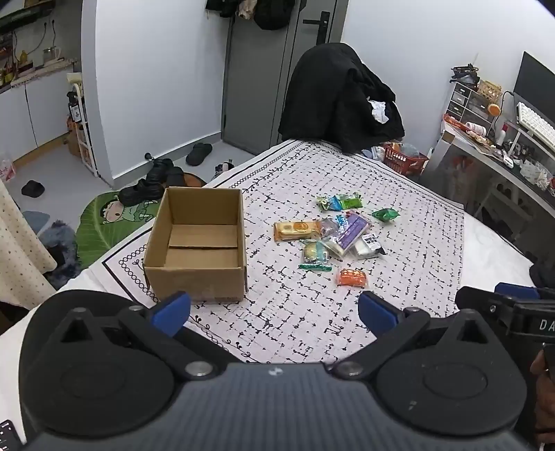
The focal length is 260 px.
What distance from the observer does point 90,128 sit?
109.7cm

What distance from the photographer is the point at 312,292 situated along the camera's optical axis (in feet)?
1.445

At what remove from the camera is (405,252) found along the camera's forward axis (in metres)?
0.529

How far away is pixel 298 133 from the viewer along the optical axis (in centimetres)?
87.1

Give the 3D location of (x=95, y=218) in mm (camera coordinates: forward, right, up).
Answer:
(1084, -915, 68)

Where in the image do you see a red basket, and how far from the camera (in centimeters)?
[404, 159], 79.7 centimeters

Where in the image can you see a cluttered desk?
[503, 145]

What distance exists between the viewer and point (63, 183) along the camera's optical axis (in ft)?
4.092

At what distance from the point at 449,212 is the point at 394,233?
0.925 feet

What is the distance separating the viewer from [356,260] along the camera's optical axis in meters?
0.505

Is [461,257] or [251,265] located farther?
[461,257]

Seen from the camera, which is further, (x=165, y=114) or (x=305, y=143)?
(x=165, y=114)

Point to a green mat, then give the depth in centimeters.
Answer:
[114, 215], 111.9 centimeters

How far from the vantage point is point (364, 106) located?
32.01 inches

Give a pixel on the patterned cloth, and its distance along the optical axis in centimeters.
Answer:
[312,312], 41.0 centimeters

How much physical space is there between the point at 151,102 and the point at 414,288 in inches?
58.27

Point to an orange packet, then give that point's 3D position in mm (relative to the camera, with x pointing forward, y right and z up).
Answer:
(352, 277), at (446, 139, -84)

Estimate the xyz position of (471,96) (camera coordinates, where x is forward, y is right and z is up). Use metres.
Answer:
(0.709, 0.799, 0.547)

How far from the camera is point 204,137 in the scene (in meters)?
1.698

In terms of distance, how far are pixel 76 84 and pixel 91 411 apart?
1.666 m

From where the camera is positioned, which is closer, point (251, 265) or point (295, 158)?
point (251, 265)

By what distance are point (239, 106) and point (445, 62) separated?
4.290 feet
